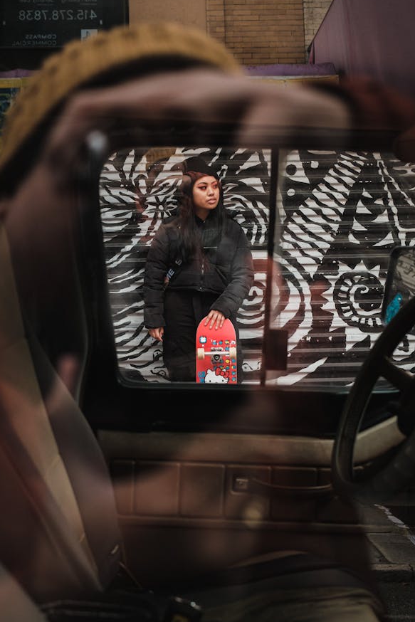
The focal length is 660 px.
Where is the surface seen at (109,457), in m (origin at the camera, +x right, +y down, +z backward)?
(-0.35, 0.53, -2.40)

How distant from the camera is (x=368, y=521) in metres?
3.57

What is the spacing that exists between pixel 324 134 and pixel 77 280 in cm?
93

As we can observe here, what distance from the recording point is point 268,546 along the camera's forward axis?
2355 millimetres

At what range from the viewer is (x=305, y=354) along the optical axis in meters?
3.06

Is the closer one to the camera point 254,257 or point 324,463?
point 324,463

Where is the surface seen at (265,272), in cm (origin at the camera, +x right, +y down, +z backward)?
(24, -16, -273)

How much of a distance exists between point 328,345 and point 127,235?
1.53 m

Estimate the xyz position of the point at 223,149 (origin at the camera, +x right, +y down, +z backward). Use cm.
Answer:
(6, -59, -243)

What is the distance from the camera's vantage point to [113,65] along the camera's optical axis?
0.95 m

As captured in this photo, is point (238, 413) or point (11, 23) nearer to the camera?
point (238, 413)

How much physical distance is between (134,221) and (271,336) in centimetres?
81

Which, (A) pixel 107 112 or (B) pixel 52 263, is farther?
(B) pixel 52 263

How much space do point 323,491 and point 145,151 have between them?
4.59ft

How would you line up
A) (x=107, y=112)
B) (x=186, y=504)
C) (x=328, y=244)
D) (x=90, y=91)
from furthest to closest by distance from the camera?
(x=328, y=244) > (x=186, y=504) > (x=107, y=112) > (x=90, y=91)

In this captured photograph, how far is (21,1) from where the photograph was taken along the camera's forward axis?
7.71 m

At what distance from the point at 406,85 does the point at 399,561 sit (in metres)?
4.40

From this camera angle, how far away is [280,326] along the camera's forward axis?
8.70 feet

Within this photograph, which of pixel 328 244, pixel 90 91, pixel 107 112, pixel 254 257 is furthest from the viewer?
pixel 328 244

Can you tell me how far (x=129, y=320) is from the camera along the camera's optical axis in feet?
10.0

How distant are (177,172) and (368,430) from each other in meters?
1.69

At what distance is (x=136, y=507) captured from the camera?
236 centimetres

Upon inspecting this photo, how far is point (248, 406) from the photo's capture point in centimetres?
244
